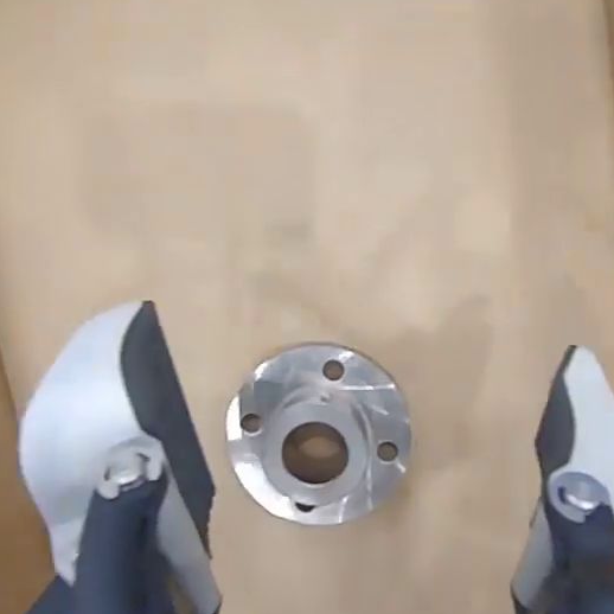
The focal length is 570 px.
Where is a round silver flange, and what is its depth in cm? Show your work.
Position in the image: (317, 453)
Opposite edges: (226, 434), (410, 434)
Apparent span = 410 - 226 = 184 px
Real span ~ 5.6 cm
Depth = focal length * real span / apparent span = 570 * 5.6 / 184 = 17.3 cm
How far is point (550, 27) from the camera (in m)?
0.156
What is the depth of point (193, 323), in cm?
17.5
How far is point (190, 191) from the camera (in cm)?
16.8
